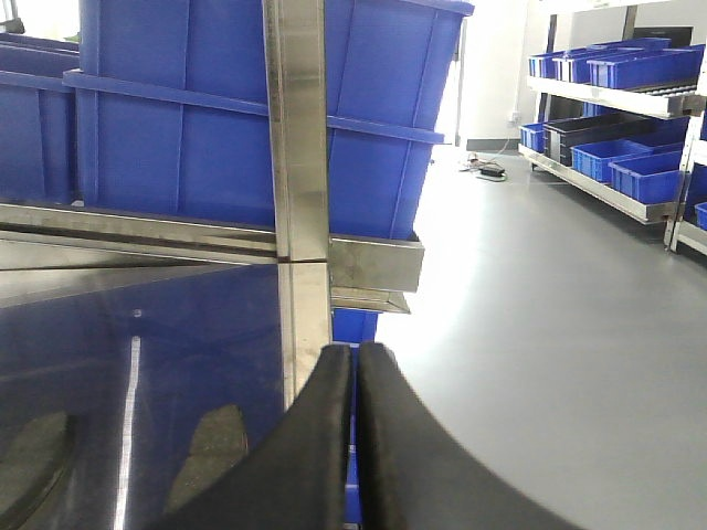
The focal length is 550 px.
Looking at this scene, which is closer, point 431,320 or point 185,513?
point 185,513

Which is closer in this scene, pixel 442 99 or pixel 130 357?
pixel 130 357

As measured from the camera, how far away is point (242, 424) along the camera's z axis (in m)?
0.364

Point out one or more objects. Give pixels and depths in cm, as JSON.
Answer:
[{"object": "steel post", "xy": [296, 134], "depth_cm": 60.9}]

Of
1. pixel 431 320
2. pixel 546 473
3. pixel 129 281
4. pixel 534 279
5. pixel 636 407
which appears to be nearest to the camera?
pixel 129 281

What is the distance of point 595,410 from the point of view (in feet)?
5.721

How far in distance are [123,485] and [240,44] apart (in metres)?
0.507

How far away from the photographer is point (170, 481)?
12.85 inches

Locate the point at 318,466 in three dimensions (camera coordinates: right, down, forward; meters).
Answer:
(-0.005, 0.029, 0.073)

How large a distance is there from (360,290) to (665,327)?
193.3cm

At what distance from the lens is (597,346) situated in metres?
2.098

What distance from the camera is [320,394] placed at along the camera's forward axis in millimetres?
97

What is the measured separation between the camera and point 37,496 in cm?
31.2

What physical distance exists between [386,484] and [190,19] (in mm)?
676

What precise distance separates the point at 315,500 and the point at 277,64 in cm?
57.1

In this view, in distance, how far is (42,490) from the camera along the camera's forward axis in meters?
0.316

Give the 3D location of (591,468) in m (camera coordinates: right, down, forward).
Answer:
(0.649, 0.600, 1.513)

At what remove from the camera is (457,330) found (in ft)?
7.265
